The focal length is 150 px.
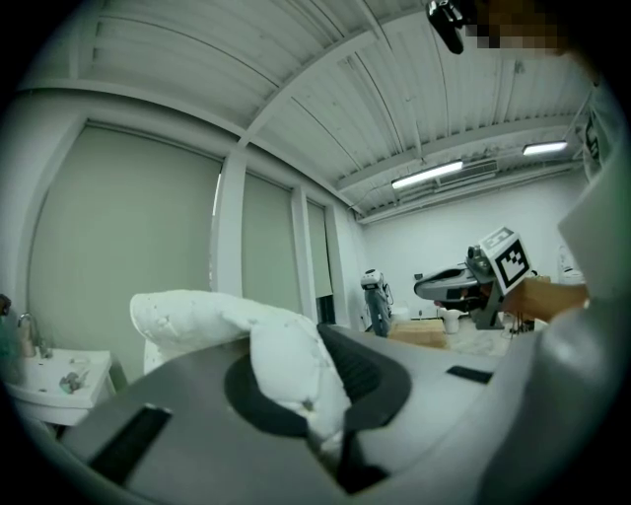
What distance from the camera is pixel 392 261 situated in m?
3.206

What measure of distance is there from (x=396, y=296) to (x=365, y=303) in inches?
32.68

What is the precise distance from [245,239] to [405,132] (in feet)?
7.783

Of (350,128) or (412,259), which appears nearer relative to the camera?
(350,128)

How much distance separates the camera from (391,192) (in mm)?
2900

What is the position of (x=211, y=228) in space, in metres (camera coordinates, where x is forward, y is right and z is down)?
(1.176, -0.919, -0.218)

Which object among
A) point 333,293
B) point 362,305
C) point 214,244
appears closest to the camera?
point 214,244

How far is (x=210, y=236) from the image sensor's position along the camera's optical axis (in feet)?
3.804

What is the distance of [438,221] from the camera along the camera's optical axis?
2.629 metres

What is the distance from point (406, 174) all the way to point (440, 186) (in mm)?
773

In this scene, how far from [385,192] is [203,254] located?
10.923ft

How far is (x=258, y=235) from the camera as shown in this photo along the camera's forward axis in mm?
1562

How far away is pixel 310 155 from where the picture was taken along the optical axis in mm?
1843

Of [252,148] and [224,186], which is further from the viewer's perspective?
[252,148]

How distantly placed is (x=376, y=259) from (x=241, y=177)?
323.3cm

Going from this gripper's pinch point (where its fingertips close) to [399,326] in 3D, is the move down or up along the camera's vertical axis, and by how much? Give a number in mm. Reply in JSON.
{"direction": "down", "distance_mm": 696}

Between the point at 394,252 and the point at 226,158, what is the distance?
3.523 metres

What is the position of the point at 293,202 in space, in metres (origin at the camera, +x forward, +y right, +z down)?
(2.053, -0.295, -0.713)

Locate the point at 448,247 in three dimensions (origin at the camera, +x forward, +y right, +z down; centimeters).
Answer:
(247.4, 277.8, -11.4)

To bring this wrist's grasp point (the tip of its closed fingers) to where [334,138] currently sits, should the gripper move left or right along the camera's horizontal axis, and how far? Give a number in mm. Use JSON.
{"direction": "right", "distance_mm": 251}

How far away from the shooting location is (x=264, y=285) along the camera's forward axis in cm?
150.4

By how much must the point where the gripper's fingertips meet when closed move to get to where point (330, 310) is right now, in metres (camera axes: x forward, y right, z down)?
(2.370, 0.283, 0.950)

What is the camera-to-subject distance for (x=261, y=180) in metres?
1.718

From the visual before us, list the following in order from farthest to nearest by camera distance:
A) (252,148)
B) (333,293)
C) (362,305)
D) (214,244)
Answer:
1. (362,305)
2. (333,293)
3. (252,148)
4. (214,244)

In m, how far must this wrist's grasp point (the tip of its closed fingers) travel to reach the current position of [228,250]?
1.245

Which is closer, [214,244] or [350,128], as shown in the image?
[214,244]

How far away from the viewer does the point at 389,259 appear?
3254 mm
